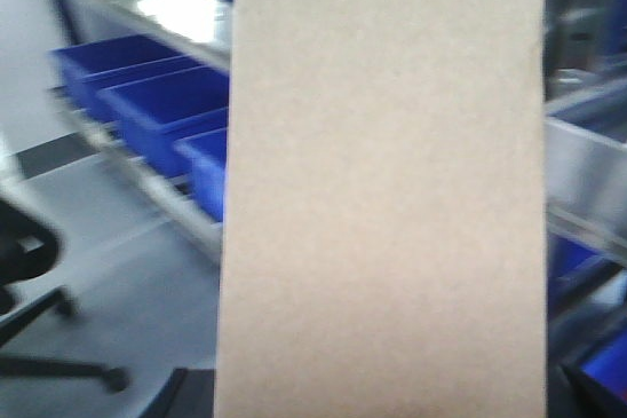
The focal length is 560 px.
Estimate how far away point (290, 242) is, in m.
0.084
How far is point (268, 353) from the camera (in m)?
0.082
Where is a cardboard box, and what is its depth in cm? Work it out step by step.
Location: (382, 280)
Endpoints: (222, 267), (544, 267)
Span in the image = 544 - 222 = 322 px
Actual span ≈ 4.8 cm
Distance from the camera = focal length × actual span / span in the image = 560 × 4.8 / 322 = 8.3 cm
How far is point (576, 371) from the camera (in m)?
0.097
